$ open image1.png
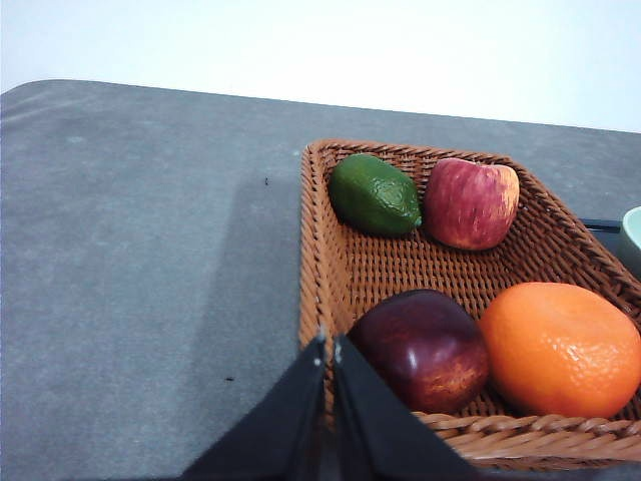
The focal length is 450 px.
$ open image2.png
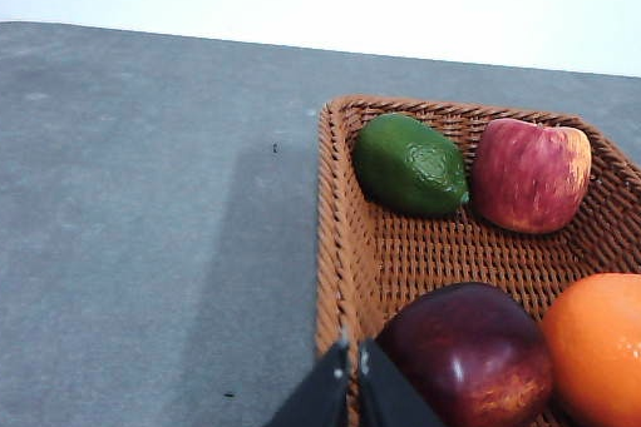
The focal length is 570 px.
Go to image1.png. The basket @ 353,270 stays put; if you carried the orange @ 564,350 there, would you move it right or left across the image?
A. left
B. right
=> A
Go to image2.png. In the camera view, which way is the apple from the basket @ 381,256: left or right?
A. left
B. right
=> B
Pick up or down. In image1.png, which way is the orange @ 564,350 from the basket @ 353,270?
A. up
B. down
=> B
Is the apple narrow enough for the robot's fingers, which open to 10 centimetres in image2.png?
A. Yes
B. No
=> A
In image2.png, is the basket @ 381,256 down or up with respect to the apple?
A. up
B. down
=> B
